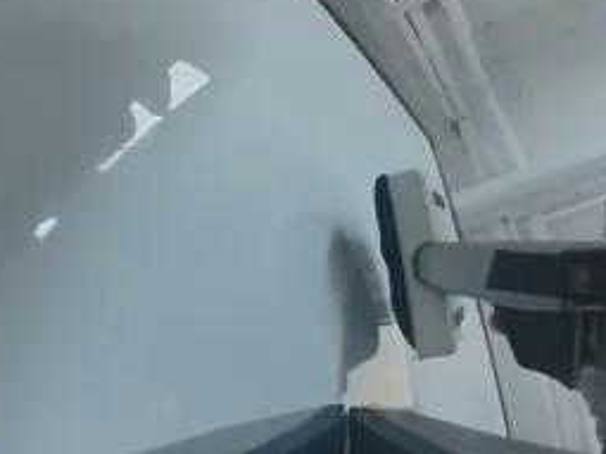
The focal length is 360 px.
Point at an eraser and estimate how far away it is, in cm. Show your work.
Location: (402, 262)
Edge pixels: (396, 174), (436, 355)
Span in pixels = sqrt((436 - 396)**2 + (355 - 174)**2) = 185 px
Real span ~ 10.9 cm
Depth = focal length * real span / span in pixels = 360 * 10.9 / 185 = 21.2 cm
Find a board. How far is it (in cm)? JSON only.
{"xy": [17, 172], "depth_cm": 8.0}
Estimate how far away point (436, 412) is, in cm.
28.8
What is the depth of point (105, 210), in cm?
10.3
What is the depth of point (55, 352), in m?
0.08
